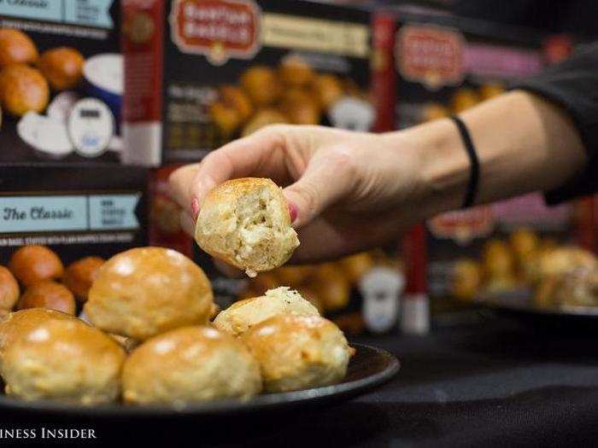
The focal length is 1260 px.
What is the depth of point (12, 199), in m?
0.650
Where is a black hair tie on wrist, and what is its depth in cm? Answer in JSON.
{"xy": [472, 163], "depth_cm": 77.7}
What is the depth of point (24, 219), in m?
0.655
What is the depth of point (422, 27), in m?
0.851
